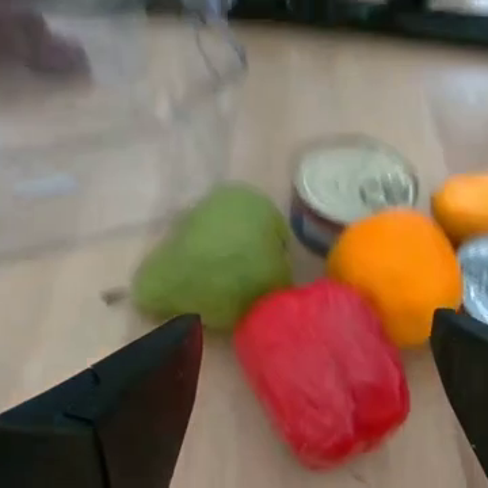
**Question:** Jaw opening for the pepper seen at [315, 350] (cm)?
**Answer:** 6

**Question:** Which is at less depth: the orange seen at [393, 259] or the pepper seen at [315, 350]?
**Answer:** pepper

**Question:** What's the depth of the green fruit seen at [218, 263] in this frame (cm)?
**Answer:** 23

